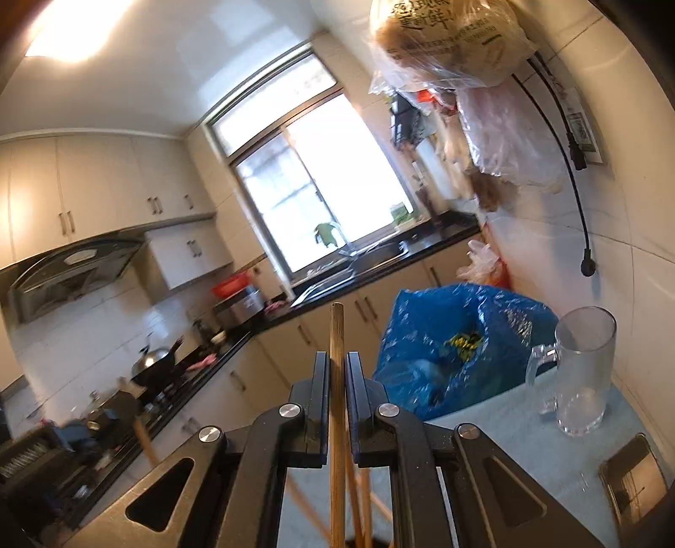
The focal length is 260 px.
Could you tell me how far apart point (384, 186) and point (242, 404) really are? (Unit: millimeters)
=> About 1674 millimeters.
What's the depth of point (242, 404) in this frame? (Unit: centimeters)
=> About 125.0 centimeters.
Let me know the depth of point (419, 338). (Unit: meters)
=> About 0.611 meters.
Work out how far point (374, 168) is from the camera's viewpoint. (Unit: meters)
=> About 1.692 meters.
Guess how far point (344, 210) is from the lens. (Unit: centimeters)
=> About 184.1 centimeters.
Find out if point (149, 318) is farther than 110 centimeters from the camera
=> Yes.
